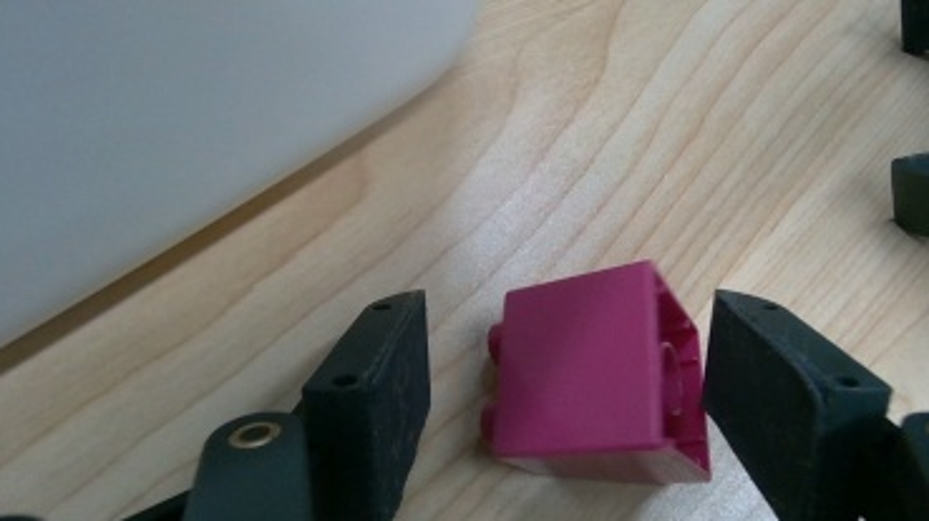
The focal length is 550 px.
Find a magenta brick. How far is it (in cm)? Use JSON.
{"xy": [597, 378], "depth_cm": 8.6}
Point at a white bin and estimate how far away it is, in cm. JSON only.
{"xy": [172, 124], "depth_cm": 8.2}
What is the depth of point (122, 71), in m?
0.07
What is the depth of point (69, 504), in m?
0.09
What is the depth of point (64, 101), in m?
0.07
